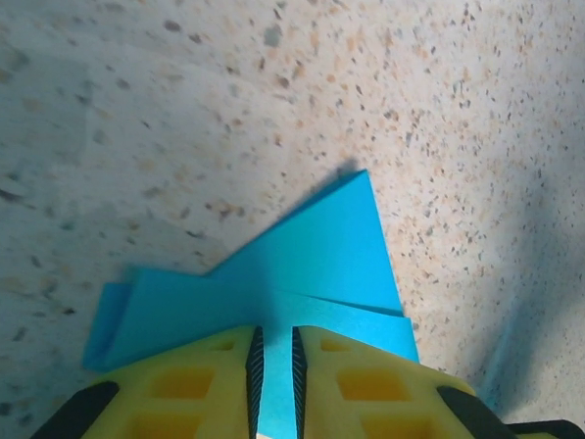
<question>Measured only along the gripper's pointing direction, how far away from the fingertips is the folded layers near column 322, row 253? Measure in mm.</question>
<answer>15 millimeters.</answer>
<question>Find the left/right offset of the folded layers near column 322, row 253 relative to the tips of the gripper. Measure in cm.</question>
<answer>1.2 centimeters right.</answer>
